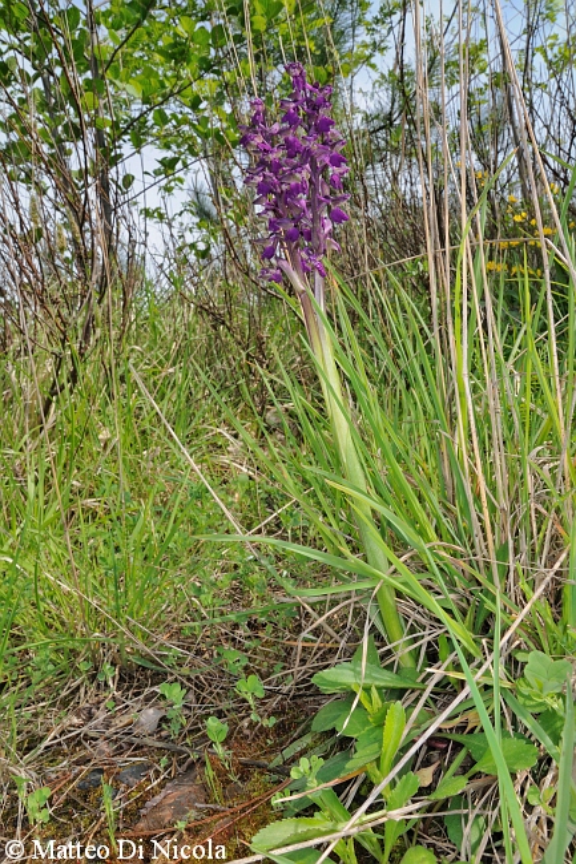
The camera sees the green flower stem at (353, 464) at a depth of 567 millimetres.
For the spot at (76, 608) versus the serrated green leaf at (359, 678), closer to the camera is the serrated green leaf at (359, 678).
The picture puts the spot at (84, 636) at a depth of 694 millimetres.
